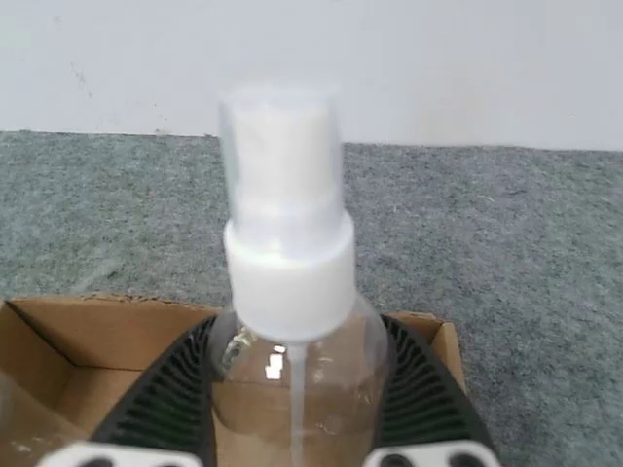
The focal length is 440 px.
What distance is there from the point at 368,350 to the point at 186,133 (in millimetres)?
422

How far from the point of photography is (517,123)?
0.438 m

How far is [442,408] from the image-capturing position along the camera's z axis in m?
0.089

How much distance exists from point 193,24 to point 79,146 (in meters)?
0.182

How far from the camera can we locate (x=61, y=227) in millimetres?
392

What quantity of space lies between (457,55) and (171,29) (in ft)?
0.849

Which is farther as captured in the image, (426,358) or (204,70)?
(204,70)

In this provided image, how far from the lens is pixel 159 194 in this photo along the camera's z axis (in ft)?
1.361

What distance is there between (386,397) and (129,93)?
44.5cm

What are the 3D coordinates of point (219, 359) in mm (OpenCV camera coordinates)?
(-23, 29, 101)

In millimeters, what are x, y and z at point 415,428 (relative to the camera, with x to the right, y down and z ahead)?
(19, 38, 87)

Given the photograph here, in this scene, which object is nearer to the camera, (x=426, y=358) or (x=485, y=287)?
(x=426, y=358)

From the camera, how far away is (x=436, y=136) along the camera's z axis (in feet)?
1.498

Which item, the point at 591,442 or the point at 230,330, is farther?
the point at 591,442

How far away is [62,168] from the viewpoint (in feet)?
1.448

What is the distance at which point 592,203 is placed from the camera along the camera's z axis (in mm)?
385

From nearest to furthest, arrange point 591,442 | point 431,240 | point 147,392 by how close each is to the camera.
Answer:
point 147,392 → point 591,442 → point 431,240

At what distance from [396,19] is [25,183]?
0.383 m

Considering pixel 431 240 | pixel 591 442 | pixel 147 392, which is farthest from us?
pixel 431 240

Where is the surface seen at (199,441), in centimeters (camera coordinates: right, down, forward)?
(-2.3, 3.9, 8.3)

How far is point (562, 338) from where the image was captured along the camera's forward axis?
1.017 ft

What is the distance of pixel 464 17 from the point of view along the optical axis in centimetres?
37.8

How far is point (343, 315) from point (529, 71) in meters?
0.389
